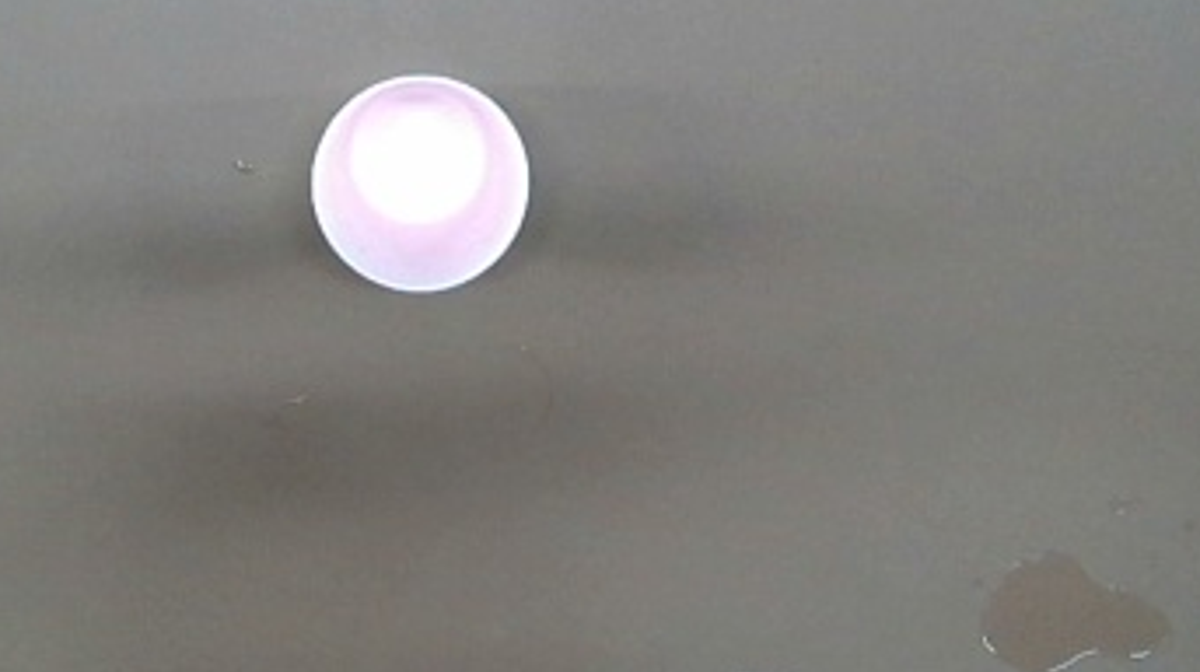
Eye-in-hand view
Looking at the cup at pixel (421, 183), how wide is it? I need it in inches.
3.3 in
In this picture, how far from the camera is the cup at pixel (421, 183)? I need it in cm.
54.9 cm
